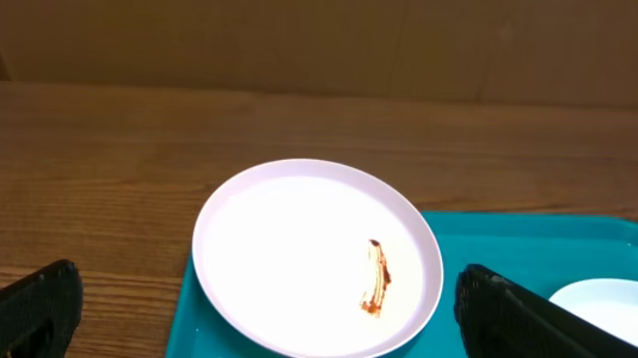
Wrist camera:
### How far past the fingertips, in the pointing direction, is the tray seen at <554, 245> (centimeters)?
approx. 19.7 centimeters

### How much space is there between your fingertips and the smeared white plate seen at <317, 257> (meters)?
approx. 0.225 meters

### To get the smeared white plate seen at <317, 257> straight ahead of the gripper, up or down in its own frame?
down

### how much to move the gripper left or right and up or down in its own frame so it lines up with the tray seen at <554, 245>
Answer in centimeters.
right 25.3 centimeters and down 15.8 centimeters

